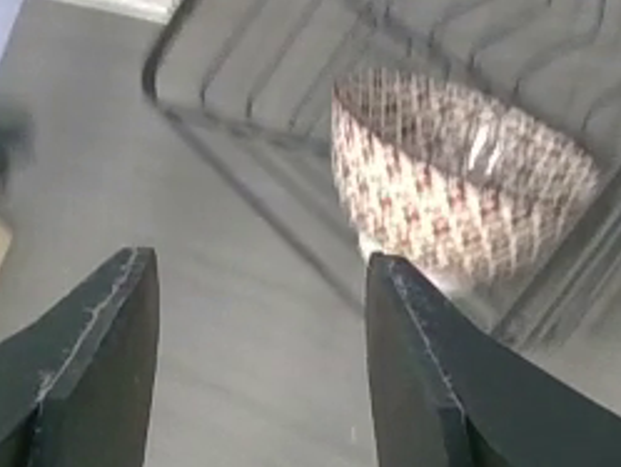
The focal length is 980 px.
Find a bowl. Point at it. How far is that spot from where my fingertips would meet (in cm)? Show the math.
Where the fingertips would meet: at (257, 274), depth ~ 14.9 cm
Bowl: at (457, 183), depth ~ 34.5 cm
Forward = object depth - fingertip depth = 34.5 - 14.9 = 19.6 cm
Right of the fingertips ~ 6.7 cm
Down from the fingertips ~ -0.8 cm
Distance = sqrt(forward**2 + right**2 + down**2) = sqrt(19.6**2 + 6.7**2 + (-0.8)**2) = 20.7 cm
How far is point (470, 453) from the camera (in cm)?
7.5
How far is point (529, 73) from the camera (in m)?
0.480
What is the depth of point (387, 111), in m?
0.434
